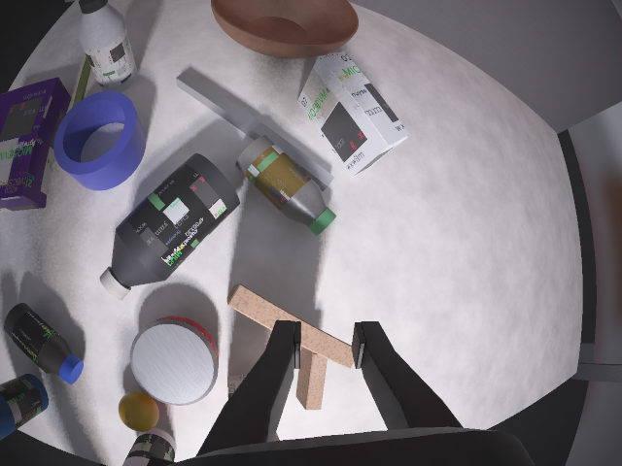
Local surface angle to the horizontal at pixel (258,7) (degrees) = 38
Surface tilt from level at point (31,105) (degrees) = 0
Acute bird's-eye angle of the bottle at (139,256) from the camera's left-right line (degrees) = 49
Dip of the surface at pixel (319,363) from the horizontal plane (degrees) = 0
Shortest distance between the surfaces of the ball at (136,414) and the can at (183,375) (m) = 0.009
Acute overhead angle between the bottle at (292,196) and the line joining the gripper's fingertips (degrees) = 41
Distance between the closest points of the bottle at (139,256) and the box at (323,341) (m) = 0.049
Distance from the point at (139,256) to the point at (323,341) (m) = 0.153
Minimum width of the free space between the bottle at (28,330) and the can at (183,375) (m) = 0.063
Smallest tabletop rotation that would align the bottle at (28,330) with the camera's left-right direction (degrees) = 27
